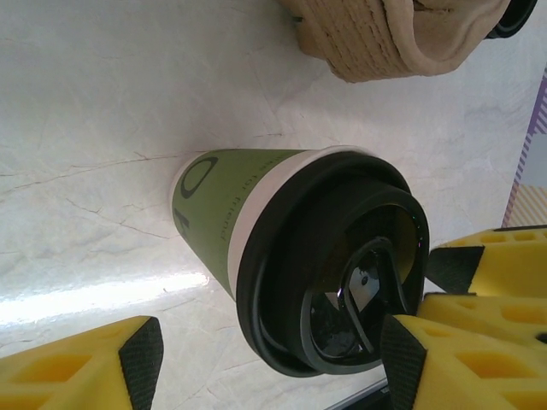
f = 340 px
Question: Which lies at the greater depth: the spot at pixel (344, 29) or the spot at pixel (306, 36)?
Answer: Ranking the spot at pixel (344, 29) and the spot at pixel (306, 36) by depth, the farther comes out as the spot at pixel (306, 36).

Question: Which lies at the greater depth: the beige pulp holder @ (385, 39) or the spot at pixel (198, 126)?
Answer: Ranking the beige pulp holder @ (385, 39) and the spot at pixel (198, 126) by depth, the farther comes out as the spot at pixel (198, 126).

Question: Which lies at the greater depth: the spot at pixel (269, 340) or the spot at pixel (91, 343)?
Answer: Ranking the spot at pixel (269, 340) and the spot at pixel (91, 343) by depth, the farther comes out as the spot at pixel (269, 340).

